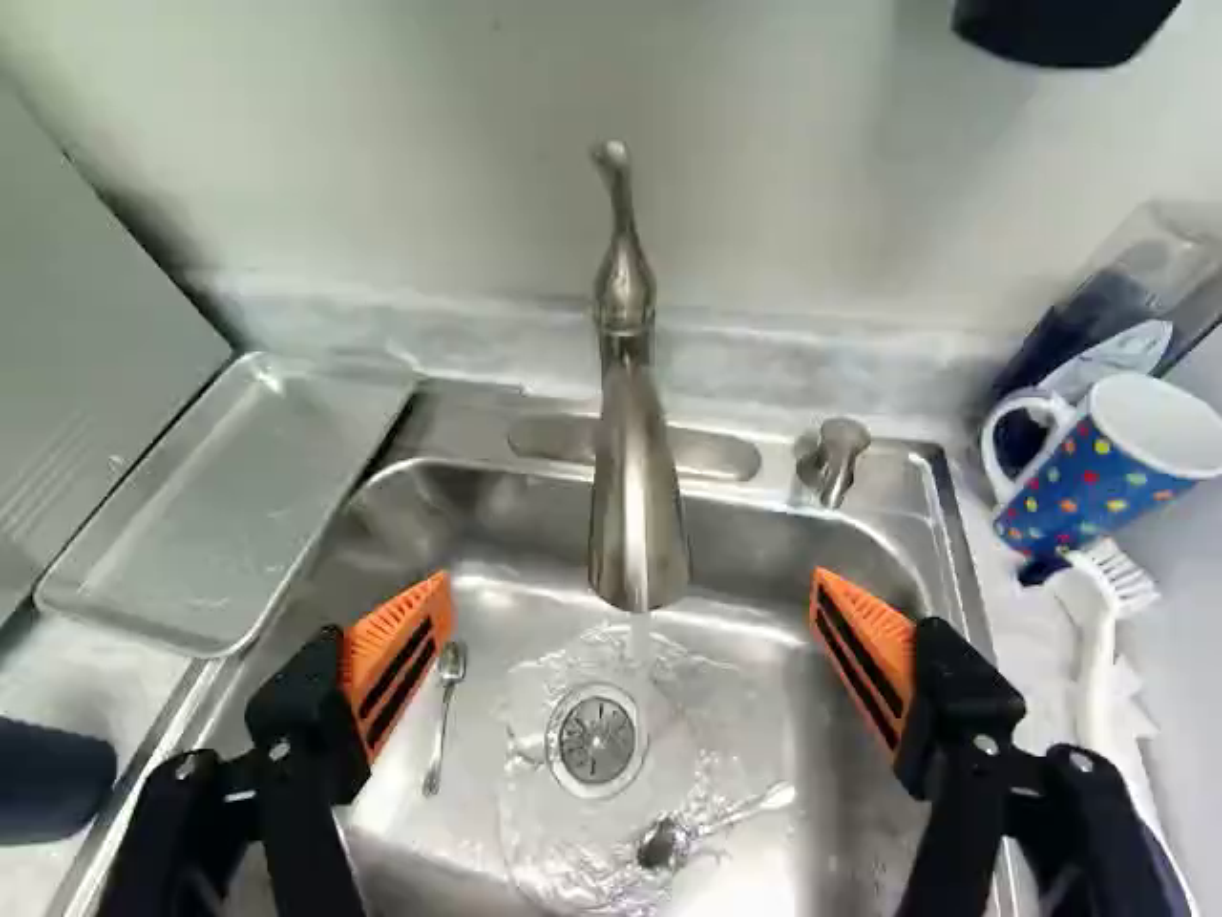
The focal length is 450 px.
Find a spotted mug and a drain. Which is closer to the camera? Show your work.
Spotted mug: at (1121, 453), depth: about 27.8 cm
Drain: at (596, 749), depth: about 49.7 cm
Compare the depths: 27.8 < 49.7
Closer: spotted mug
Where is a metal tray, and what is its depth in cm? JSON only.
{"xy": [184, 562], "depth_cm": 40.2}
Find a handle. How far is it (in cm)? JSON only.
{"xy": [1045, 402], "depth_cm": 31.7}
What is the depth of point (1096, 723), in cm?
29.6
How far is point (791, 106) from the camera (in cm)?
29.8
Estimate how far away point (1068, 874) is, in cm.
8.6
